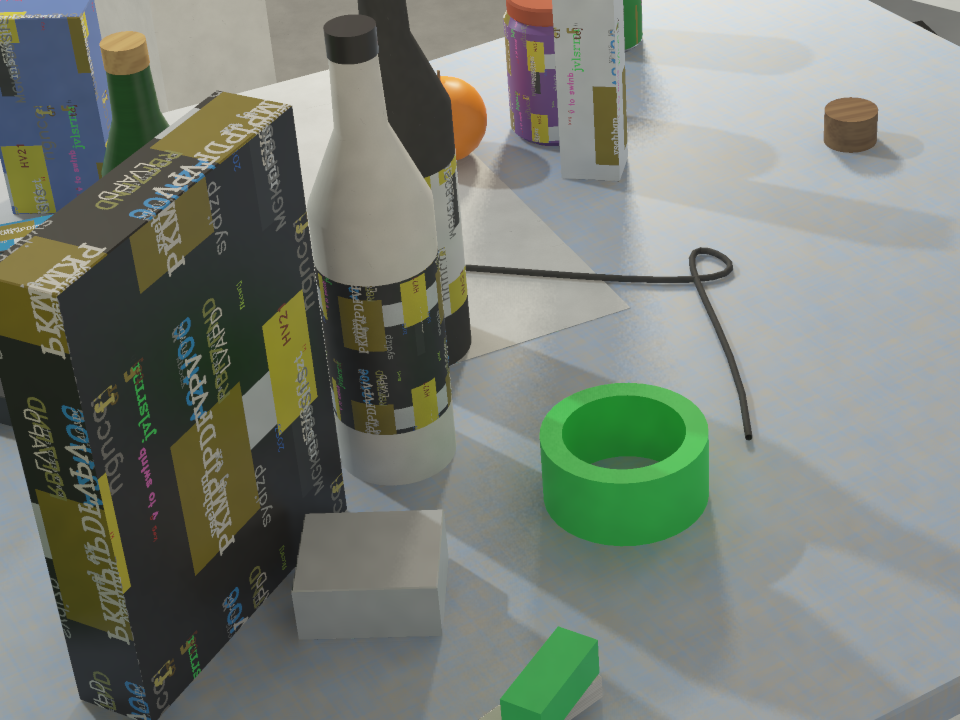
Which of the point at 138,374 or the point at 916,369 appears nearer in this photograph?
the point at 138,374

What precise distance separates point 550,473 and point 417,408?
9.6cm

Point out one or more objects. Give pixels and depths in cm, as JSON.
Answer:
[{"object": "box", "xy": [371, 575], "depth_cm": 115.2}, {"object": "bottle", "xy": [378, 279], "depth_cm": 119.4}]

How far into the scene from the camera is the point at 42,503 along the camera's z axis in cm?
105.3

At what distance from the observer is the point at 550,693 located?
41.62 inches

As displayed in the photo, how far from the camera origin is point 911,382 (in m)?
1.334

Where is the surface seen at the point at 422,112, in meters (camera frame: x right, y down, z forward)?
(-0.036, -0.157, 1.279)

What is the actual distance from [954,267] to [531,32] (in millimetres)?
379

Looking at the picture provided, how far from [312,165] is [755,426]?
1.637ft

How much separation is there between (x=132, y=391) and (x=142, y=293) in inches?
2.02

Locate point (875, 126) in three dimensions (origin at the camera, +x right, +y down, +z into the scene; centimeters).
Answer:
(31.2, -18.4, 159.2)

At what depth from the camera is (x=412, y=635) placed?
1.161 metres

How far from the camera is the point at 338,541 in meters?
1.179

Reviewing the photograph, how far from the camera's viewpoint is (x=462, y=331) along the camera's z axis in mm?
1385

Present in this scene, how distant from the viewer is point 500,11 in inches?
141.51

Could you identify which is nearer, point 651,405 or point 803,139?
point 651,405

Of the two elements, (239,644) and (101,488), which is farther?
(239,644)

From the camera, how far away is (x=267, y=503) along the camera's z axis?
3.853ft
